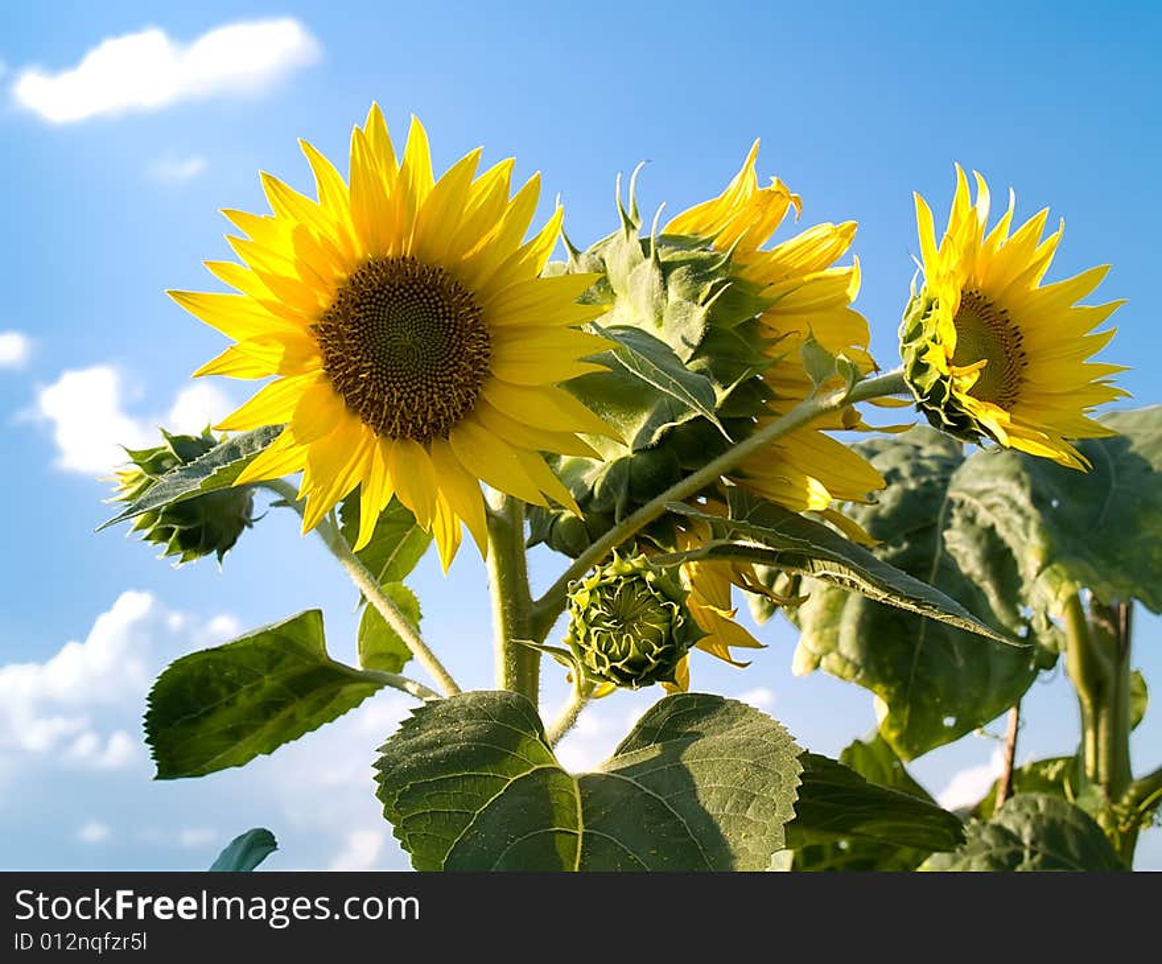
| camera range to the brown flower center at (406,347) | 35 in |
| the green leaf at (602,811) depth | 32 in |
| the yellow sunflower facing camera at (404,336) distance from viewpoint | 35 in |
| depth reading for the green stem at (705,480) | 35 in |
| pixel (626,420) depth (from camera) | 36 in |
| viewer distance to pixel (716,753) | 33 in |
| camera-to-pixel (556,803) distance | 32 in |
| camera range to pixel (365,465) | 35 in |
